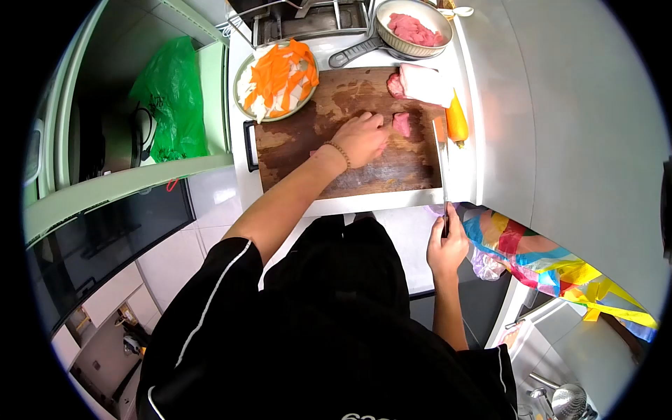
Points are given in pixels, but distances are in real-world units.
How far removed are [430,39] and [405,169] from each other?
1.022 ft

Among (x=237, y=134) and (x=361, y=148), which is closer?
(x=361, y=148)

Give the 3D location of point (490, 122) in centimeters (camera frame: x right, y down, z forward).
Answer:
(35.2, -22.2, 43.3)

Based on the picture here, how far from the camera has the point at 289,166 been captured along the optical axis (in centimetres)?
46.0

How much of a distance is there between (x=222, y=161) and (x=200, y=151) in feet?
0.238

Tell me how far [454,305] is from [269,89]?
564mm

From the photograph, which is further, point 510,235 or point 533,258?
point 510,235

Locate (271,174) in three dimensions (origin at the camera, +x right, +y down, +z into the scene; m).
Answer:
(-0.181, -0.082, 0.466)

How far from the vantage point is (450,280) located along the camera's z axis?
37.4 centimetres

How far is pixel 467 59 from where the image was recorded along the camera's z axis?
0.382 metres

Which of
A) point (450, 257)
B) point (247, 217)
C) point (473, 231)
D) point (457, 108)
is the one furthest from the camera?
point (473, 231)

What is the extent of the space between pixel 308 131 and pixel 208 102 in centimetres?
31.9

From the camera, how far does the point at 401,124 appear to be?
0.438 metres

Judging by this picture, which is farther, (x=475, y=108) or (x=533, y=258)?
(x=475, y=108)

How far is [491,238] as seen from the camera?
43.3 cm

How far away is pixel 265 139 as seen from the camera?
1.453ft

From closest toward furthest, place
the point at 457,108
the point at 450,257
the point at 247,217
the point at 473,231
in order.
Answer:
the point at 247,217
the point at 450,257
the point at 457,108
the point at 473,231

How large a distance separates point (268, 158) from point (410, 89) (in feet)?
1.126

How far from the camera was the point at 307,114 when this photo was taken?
17.00 inches

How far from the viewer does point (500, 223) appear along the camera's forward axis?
1.427ft

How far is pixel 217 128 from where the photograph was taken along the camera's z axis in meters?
0.458

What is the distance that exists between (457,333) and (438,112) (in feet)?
1.595

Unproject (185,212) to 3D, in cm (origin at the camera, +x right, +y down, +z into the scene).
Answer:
(-122.4, 2.1, 125.6)
